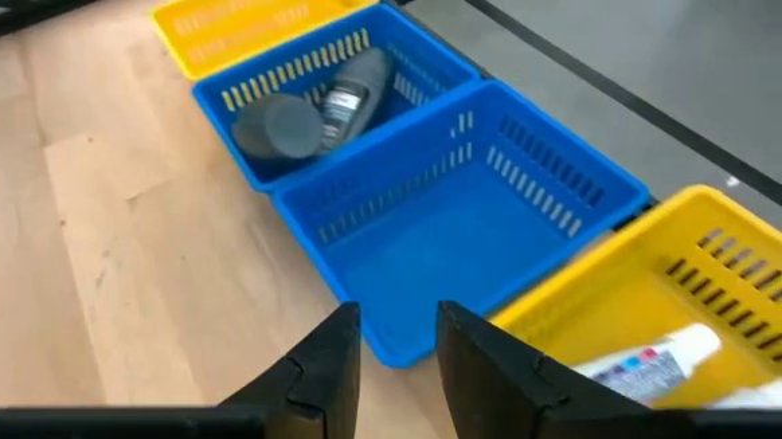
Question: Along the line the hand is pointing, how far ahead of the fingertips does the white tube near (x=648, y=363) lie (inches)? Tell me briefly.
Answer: 2.7 inches more.

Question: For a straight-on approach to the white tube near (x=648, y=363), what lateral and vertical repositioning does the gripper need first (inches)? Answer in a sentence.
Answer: 4.9 inches right and 2.5 inches down should do it.

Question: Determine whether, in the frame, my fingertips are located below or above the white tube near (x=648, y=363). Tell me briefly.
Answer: The fingertips appear above the white tube near (x=648, y=363) in the frame.

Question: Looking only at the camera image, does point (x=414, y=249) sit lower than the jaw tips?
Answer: No.

